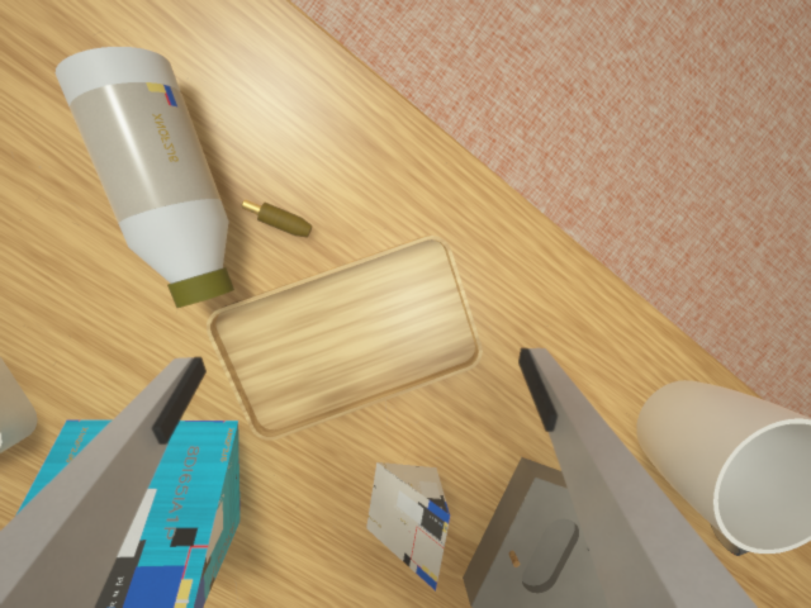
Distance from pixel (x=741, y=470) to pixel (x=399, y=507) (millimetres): 225 mm
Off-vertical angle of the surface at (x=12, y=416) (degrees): 0°
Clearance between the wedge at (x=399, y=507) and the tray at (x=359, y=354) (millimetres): 44 mm
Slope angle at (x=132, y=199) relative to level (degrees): 13°
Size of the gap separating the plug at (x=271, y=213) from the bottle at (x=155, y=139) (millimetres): 10 mm
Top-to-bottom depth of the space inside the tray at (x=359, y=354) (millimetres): 9 mm
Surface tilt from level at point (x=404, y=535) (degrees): 50°
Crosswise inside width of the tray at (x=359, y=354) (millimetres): 82 mm
